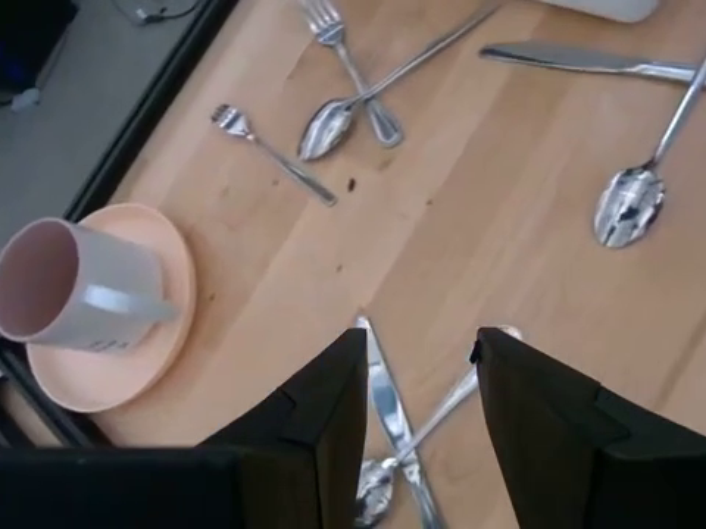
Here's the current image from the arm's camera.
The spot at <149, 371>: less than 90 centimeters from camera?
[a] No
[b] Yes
b

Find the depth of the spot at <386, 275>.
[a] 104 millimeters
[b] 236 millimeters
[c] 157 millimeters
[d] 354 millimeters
d

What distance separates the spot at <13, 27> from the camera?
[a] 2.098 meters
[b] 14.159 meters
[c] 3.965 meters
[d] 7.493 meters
a

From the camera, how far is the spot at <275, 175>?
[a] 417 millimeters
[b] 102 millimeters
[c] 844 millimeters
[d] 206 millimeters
a

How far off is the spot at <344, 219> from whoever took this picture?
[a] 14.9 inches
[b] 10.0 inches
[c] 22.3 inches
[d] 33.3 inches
a

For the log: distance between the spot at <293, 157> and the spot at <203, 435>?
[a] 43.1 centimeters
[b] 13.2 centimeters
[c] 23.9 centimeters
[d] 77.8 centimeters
c

